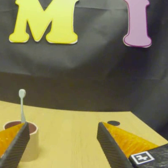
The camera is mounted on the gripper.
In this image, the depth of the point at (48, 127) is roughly 45.8 centimetres.
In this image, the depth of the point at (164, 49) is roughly 59.0 centimetres.
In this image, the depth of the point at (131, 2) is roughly 53.6 centimetres.
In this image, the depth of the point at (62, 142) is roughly 37.6 centimetres.
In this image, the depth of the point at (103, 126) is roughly 14.3 centimetres.
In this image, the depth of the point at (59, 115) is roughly 57.5 centimetres.
